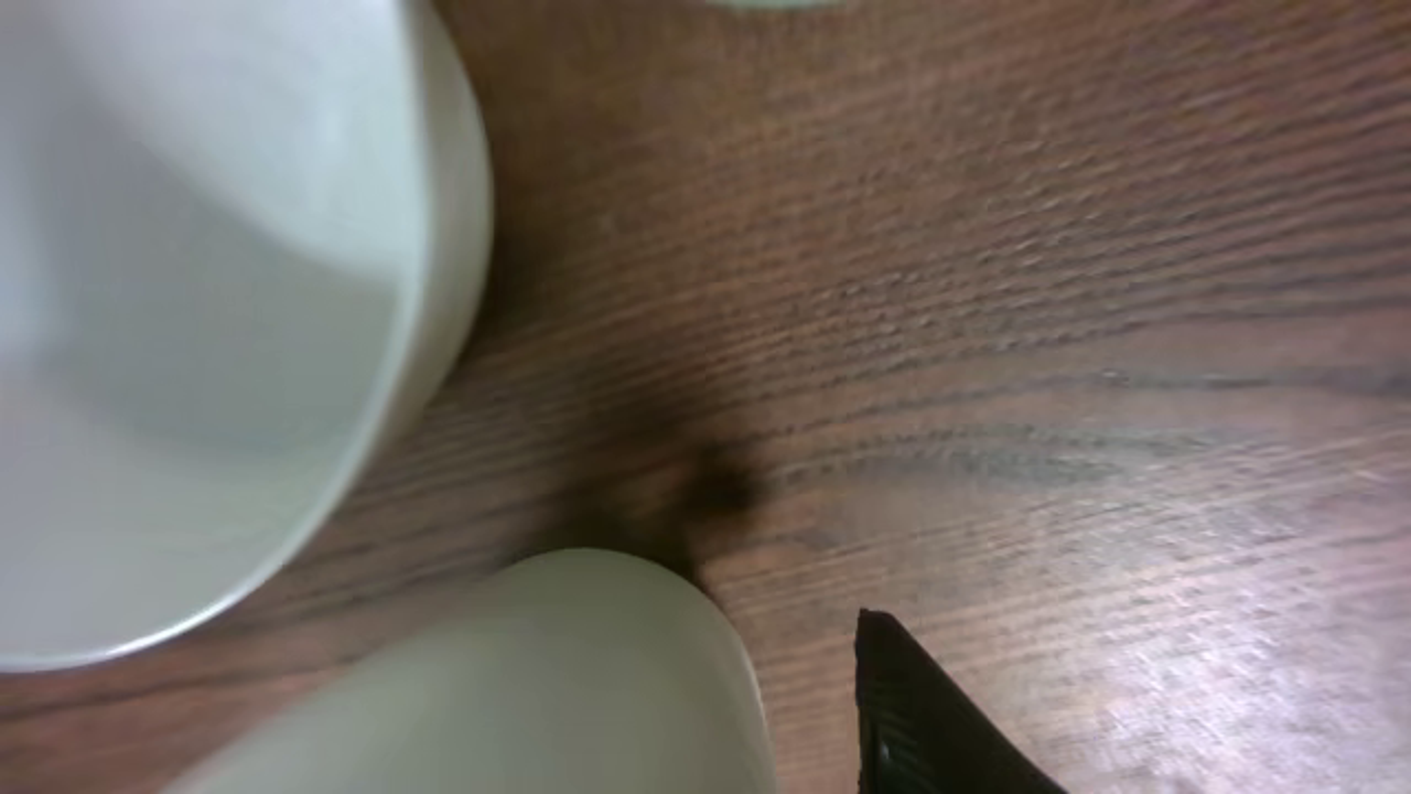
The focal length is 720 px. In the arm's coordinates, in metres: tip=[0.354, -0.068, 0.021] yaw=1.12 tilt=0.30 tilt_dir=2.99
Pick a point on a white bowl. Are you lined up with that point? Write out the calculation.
White bowl: at (248, 173)
Going straight down, the gripper lands at: (714, 573)
Gap right in the picture ≈ -0.080 m
Gap up in the picture ≈ 0.068 m
Picture right, in the arm's axes = (cos(yaw), sin(yaw)) = (cos(1.12), sin(1.12)) = (0.436, 0.900)
Picture up, in the arm's axes = (-sin(yaw), cos(yaw)) = (-0.900, 0.436)
Move = gap right × picture right + gap up × picture up = -0.080 × (0.436, 0.900) + 0.068 × (-0.900, 0.436) = (-0.096, -0.042) m
New position = tip + move = (0.354, -0.068) + (-0.096, -0.042) = (0.258, -0.110) m
Length of the move = √((-0.096)² + (-0.042)²) = 0.105 m
Lined up (within 0.02 m)? 0.105 ≥ 0.02, so no
